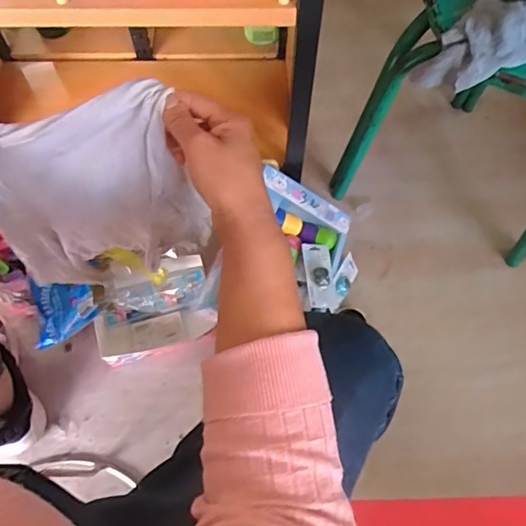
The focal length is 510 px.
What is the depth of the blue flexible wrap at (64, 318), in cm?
78.0
